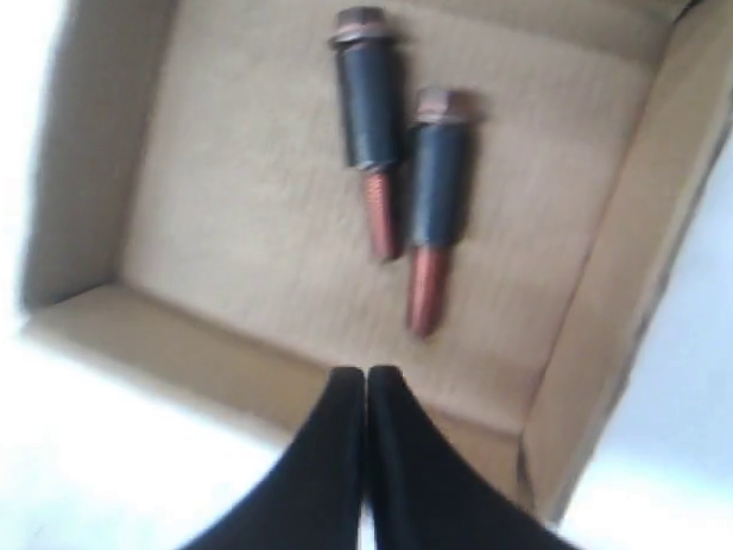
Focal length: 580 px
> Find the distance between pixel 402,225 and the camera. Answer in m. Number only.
0.181
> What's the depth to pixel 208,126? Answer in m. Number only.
0.200
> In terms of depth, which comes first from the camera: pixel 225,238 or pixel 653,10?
pixel 653,10
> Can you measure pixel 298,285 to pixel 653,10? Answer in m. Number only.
0.135
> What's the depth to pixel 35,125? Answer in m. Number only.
0.171
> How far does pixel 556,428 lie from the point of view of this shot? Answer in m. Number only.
0.156
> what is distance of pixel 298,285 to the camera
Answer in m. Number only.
0.200
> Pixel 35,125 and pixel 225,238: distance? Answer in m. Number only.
0.066
